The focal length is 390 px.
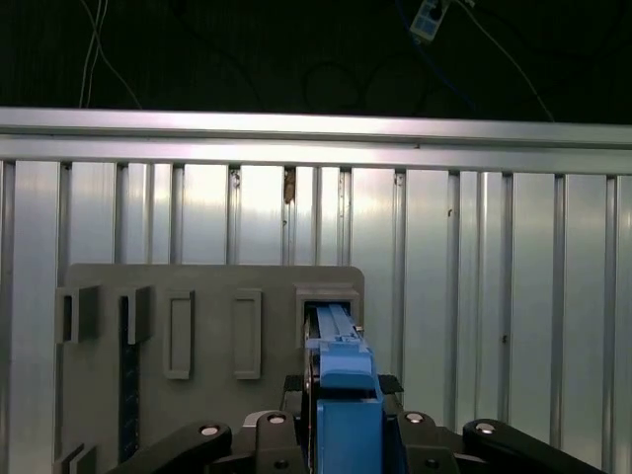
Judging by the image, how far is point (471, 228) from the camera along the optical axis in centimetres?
28.8

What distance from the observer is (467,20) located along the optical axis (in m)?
1.12

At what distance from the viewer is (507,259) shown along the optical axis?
0.29m

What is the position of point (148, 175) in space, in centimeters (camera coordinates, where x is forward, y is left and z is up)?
(28.0, 11.8, 4.8)

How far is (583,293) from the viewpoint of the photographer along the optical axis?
29.0 centimetres

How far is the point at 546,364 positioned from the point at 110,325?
31.6 centimetres

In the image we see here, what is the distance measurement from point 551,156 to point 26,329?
0.40 meters

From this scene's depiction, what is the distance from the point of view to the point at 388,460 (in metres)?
0.12

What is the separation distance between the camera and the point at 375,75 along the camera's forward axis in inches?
43.60

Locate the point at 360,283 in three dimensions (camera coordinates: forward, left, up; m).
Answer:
(0.278, -0.033, -0.030)

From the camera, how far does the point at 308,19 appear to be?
1.11 meters

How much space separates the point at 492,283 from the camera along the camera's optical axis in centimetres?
28.8

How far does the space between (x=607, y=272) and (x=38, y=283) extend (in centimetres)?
41.9

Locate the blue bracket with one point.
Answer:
(341, 379)

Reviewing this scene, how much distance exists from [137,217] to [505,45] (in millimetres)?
1215

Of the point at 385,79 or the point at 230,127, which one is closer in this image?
the point at 230,127

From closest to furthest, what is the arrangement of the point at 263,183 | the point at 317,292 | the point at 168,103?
the point at 317,292 < the point at 263,183 < the point at 168,103

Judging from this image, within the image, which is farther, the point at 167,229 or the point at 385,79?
the point at 385,79
